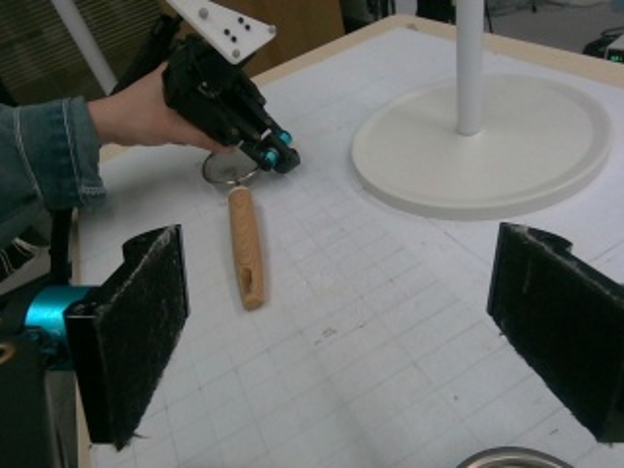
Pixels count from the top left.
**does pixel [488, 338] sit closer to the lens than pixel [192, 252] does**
Yes.

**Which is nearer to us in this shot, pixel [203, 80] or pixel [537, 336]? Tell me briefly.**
Going with pixel [537, 336].

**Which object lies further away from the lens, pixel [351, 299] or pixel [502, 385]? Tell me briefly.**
Probably pixel [351, 299].

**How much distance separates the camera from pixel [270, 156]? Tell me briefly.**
Estimated at 385 mm.

